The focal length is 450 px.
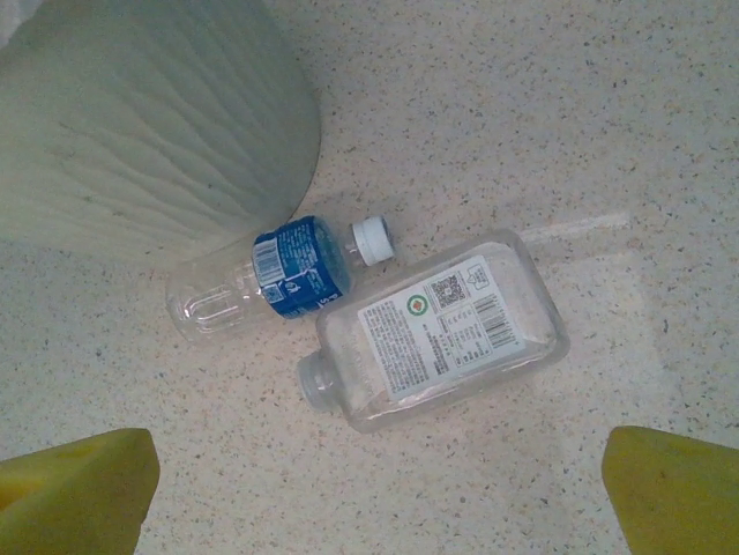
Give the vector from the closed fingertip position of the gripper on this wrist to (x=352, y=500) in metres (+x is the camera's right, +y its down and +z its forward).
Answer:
(-0.014, 0.116, 0.218)

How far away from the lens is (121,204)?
237 millimetres

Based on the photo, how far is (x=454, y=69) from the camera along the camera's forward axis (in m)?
0.352

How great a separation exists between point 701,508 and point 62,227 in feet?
0.914

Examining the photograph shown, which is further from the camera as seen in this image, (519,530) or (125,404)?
(125,404)

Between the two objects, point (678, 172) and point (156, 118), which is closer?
point (156, 118)

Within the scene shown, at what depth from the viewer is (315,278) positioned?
0.289m

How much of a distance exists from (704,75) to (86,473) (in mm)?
391

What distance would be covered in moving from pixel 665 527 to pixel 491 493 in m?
0.233

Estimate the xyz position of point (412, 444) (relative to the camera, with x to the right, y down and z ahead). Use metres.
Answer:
(0.028, 0.111, 0.307)

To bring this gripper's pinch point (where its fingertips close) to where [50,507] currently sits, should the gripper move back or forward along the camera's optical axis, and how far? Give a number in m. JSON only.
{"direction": "back", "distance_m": 0.029}

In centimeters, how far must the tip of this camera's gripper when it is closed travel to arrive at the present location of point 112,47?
18.2

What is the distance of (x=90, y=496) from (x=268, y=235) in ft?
0.792

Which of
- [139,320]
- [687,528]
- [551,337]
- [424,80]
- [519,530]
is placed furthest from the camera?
[139,320]

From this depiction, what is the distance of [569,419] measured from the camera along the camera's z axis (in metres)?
0.283

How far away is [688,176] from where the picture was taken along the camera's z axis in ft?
0.953

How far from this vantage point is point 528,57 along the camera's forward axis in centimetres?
33.7

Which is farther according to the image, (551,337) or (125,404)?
(125,404)

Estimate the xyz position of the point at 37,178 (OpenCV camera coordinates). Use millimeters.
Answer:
(-145, -45, 194)

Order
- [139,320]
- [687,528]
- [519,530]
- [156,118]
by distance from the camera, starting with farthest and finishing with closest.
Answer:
[139,320]
[519,530]
[156,118]
[687,528]

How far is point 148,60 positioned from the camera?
193 mm

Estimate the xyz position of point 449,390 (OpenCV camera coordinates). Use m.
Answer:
(0.045, 0.061, 0.257)

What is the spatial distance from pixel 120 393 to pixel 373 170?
0.284m

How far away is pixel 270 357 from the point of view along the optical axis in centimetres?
34.9

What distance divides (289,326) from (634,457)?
11.39 inches

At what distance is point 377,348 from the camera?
27.5 centimetres

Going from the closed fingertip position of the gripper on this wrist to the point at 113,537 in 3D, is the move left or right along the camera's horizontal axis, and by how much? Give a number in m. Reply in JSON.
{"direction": "left", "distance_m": 0.047}
